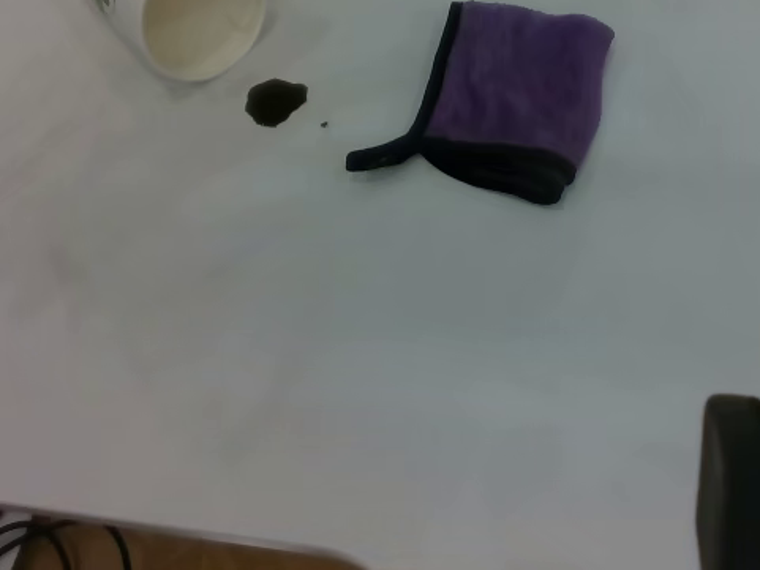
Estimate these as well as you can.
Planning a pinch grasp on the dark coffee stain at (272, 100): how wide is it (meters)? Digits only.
0.035
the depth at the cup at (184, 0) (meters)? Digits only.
0.609
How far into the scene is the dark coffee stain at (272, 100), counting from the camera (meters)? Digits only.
0.613
